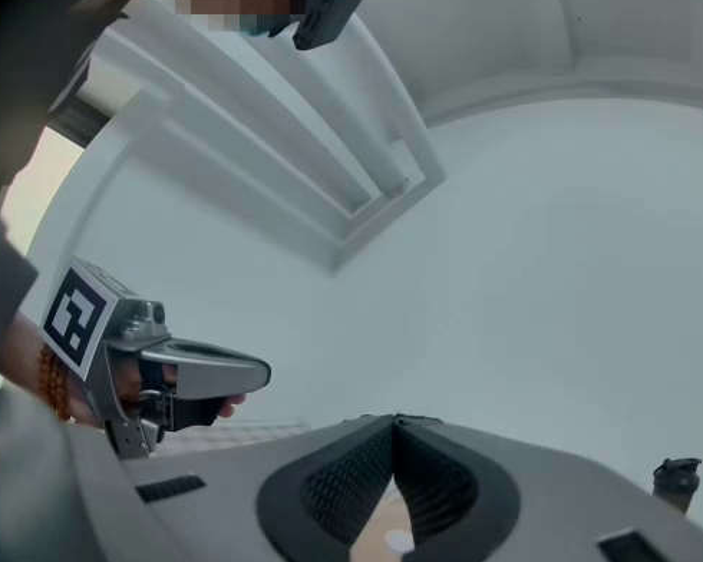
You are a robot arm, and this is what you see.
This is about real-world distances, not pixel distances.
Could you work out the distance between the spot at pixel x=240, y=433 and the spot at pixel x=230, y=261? distance from the spot at pixel x=240, y=433 to the spot at pixel x=230, y=261 is roughly 0.595m
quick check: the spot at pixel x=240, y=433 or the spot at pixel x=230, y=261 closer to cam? Comparing the spot at pixel x=240, y=433 with the spot at pixel x=230, y=261, the nearer to the camera is the spot at pixel x=240, y=433.
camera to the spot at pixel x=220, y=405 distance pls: The range from the camera to the spot at pixel x=220, y=405 is 0.166m.
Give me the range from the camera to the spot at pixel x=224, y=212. The spot at pixel x=224, y=212 lies at roughly 0.770m from the camera.
